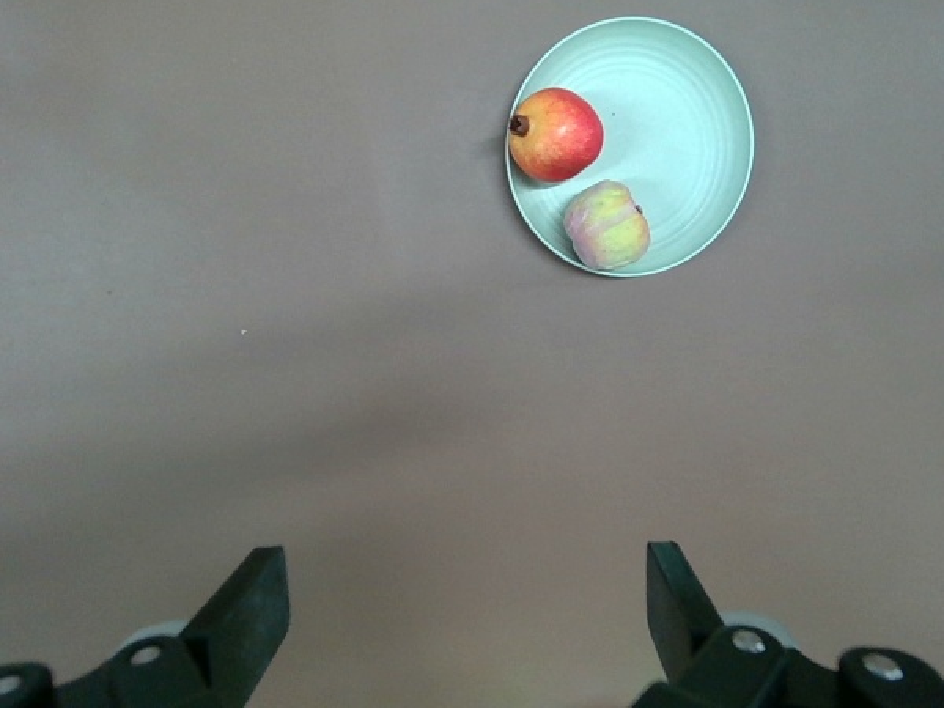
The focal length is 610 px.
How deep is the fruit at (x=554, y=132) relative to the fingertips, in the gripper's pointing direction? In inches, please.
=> 13.5 inches forward.
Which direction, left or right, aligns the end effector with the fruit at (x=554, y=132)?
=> Easy: right.
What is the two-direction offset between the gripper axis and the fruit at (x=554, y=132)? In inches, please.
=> It's 2.0 inches right and 7.1 inches up in the gripper's frame.
